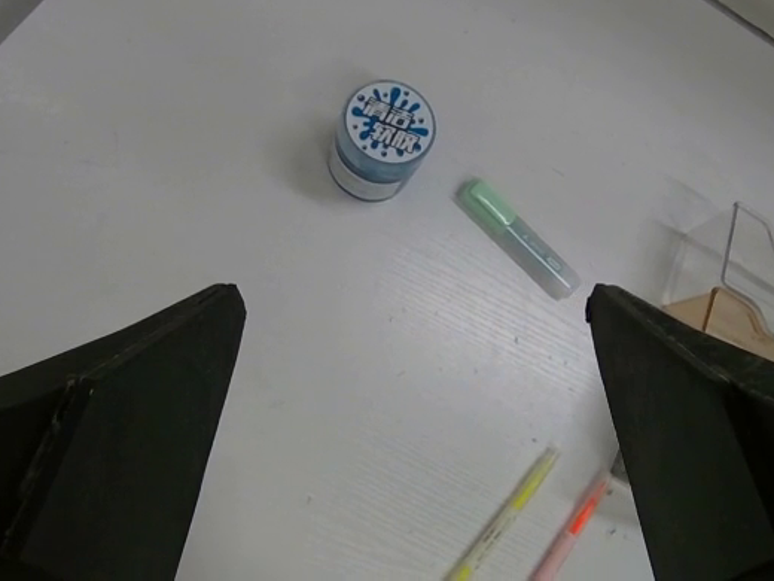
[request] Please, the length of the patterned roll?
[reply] 8.9 cm end to end.
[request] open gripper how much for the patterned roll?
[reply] Close to 5.7 cm.
